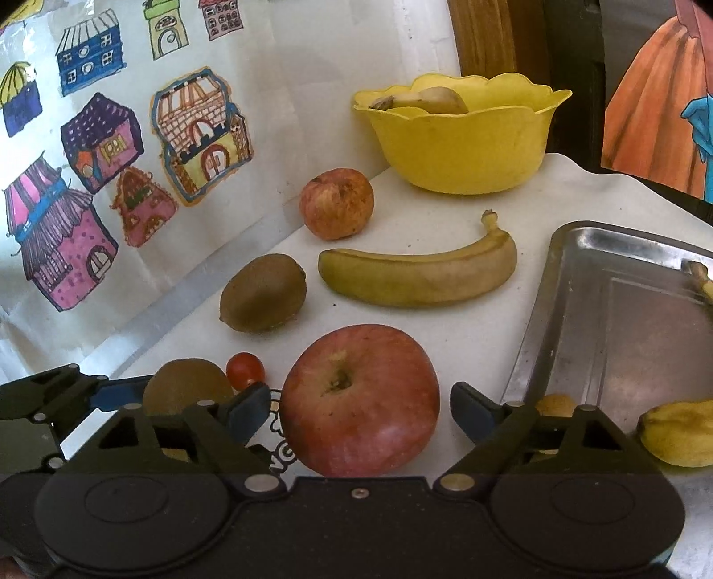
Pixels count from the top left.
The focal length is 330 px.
Seen from the camera, the white cloth near (468,330) lies at a depth of 8 inches.
Out of the spot at (579,162) and the spot at (401,69), the one further from the camera is the spot at (579,162).
For the spot at (443,243) versus the spot at (372,434), the deeper object is the spot at (443,243).
The spot at (589,193) lies at roughly 10 inches from the camera.
The distance from the camera to the spot at (292,84) exceeds that to the spot at (409,466) by 4 inches.
